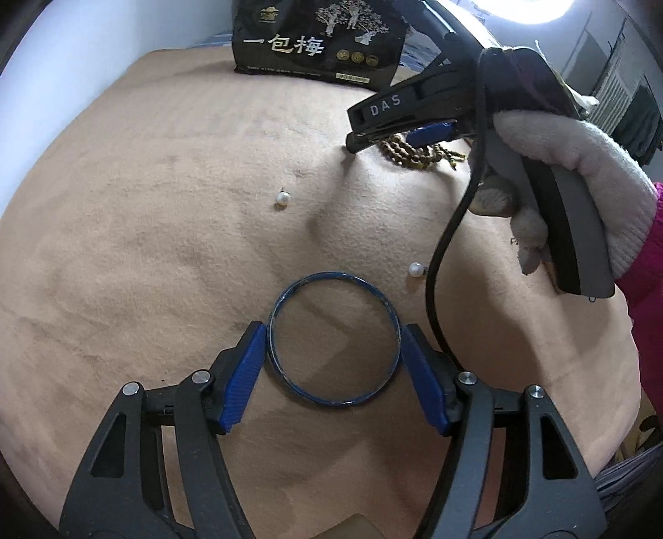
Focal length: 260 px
what is distance of the surface at (162, 182) to the camera
In cm, please. Answer: around 14.7 cm
At what distance from the camera does the surface at (372, 437) appear (cm)? Answer: around 9.8 cm
Along the viewing direction, how far away is the surface at (276, 462) (cm)? Answer: around 8.5 cm
How far is it from the surface at (364, 117) over to the surface at (416, 292) (cm)? Answer: around 10.8 cm
distance camera the surface at (364, 163)
In cm, please. Answer: around 19.4 cm
How distant is the surface at (162, 182) from the surface at (364, 163) (cm)? Answer: around 15.6 cm
The surface at (364, 117) — depth (cm)? Answer: around 13.5 cm
